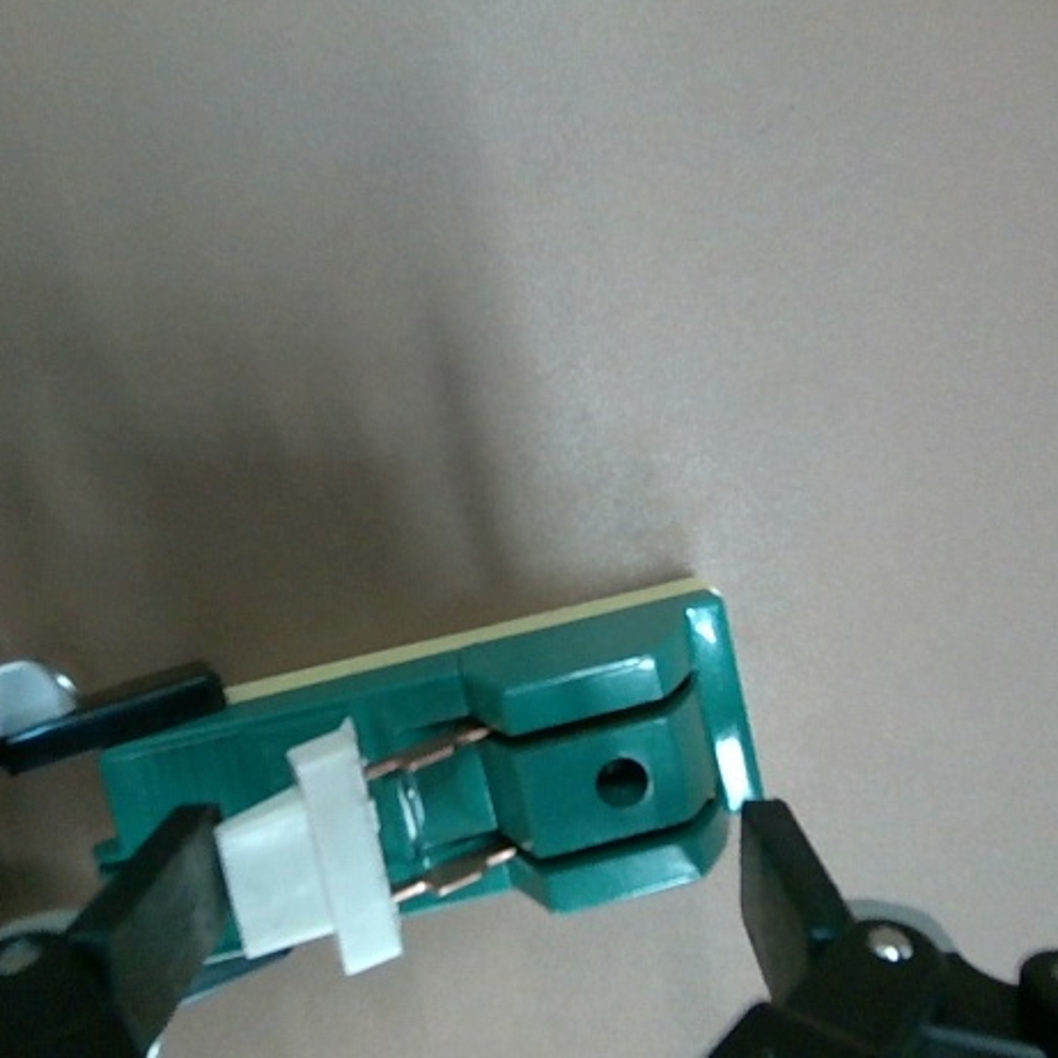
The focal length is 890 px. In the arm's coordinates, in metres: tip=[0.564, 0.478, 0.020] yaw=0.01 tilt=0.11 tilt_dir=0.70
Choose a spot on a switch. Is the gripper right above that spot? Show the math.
Switch: at (590, 758)
Going straight down, the gripper lands at: (482, 833)
Offset right in the picture: about 0.018 m
Offset up in the picture: about 0.018 m
Picture right, in the arm's axes = (cos(yaw), sin(yaw)) = (cos(0.01), sin(0.01)) = (1.000, 0.010)
Picture up, in the arm's axes = (-sin(yaw), cos(yaw)) = (-0.010, 1.000)
Move = offset right * picture right + offset up * picture up = 0.018 * (1.000, 0.010) + 0.018 * (-0.010, 1.000) = (0.018, 0.018) m
New position = tip + move = (0.564, 0.478) + (0.018, 0.018) = (0.582, 0.496) m
Length of the move = sqrt(0.018^2 + 0.018^2) = 0.025 m
Lined up (within 0.02 m)? 0.025 >= 0.02, so no
